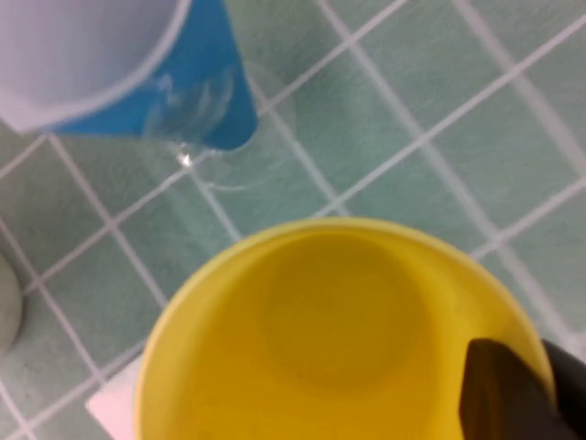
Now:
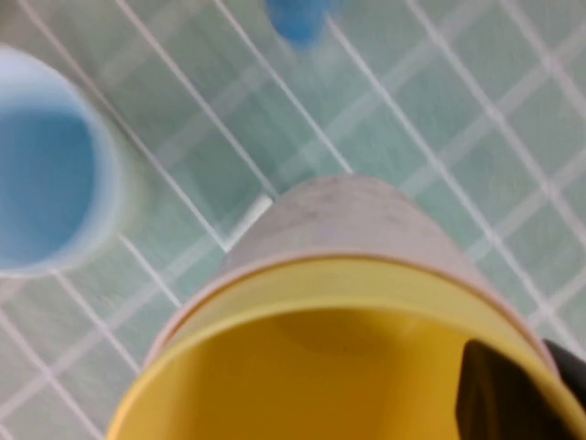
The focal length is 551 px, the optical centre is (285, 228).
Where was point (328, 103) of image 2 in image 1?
[245, 185]
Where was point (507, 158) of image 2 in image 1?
[491, 259]
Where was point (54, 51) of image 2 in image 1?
out of view
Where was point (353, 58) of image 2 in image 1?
[278, 127]
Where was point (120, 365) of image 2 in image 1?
out of view
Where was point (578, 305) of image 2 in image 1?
out of view
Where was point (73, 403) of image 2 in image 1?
out of view
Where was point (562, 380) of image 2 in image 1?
on the gripper
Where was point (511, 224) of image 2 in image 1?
hidden
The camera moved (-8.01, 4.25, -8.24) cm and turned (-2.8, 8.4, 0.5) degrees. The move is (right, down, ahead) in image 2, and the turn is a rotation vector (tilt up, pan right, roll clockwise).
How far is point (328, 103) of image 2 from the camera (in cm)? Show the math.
Match in image 1: (245, 185)
Lens distortion: small
Corrected for the turn = (245, 185) rotated by (2.8, -8.4, -0.5) degrees = (161, 157)
Shift in x = 161 − 328 = -167 px
Pixels from centre = 161 − 285 = -124 px
Depth = (focal length × move right − pixels from centre × move ahead) ÷ shift = (551 × (-8.01) − (-124) × (-8.24)) ÷ (-167) = (-4413.51 − 1021.76) ÷ (-167) = -5435.27 ÷ (-167) = 32.5 cm
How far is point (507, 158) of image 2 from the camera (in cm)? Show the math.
Match in image 1: (491, 259)
Lens distortion: small
Corrected for the turn = (491, 259) rotated by (2.8, -8.4, -0.5) degrees = (403, 230)
Shift in x = 403 − 507 = -104 px
Pixels from centre = 403 − 285 = 118 px
Depth = (focal length × move right − pixels from centre × move ahead) ÷ shift = (551 × (-8.01) − 118 × (-8.24)) ÷ (-104) = (-4413.51 − (-972.32)) ÷ (-104) = -3441.19 ÷ (-104) = 33.1 cm
